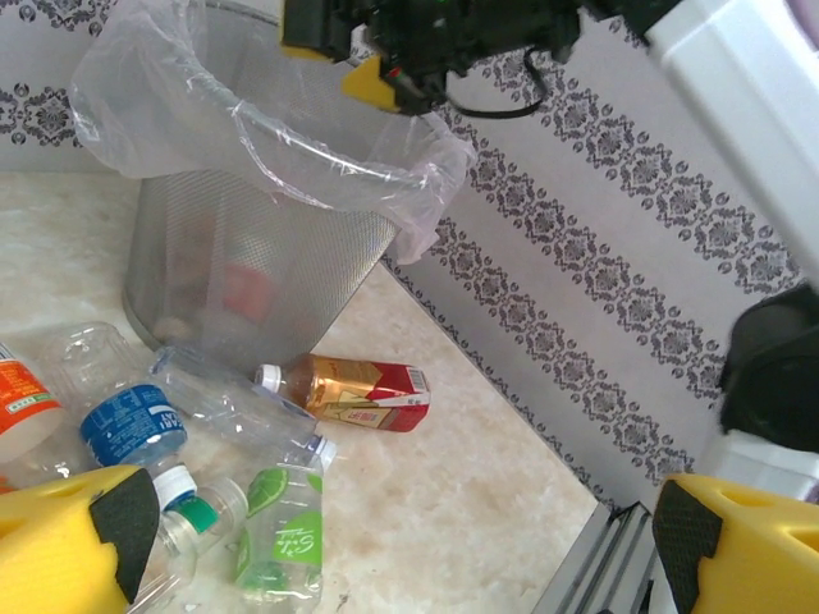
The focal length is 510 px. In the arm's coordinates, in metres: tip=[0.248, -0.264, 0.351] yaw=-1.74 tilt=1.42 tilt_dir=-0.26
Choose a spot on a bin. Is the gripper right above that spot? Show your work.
Bin: at (179, 250)
Where the gripper would land: below the image
Gap right in the image: about -0.101 m
Gap up in the image: about 0.307 m
Image right, in the arm's axes = (cos(yaw), sin(yaw)) = (cos(-1.74), sin(-1.74)) = (-0.168, -0.986)
Image up, in the arm's axes = (-sin(yaw), cos(yaw)) = (0.986, -0.168)
Move = gap right * image right + gap up * image up = -0.101 * (-0.168, -0.986) + 0.307 * (0.986, -0.168) = (0.320, 0.048) m
New position = tip + move = (0.248, -0.264) + (0.320, 0.048) = (0.568, -0.216) m
Distance to move = sqrt(0.320^2 + 0.048^2) = 0.324 m
Lined up (within 0.02 m)? 0.324 >= 0.02, so no
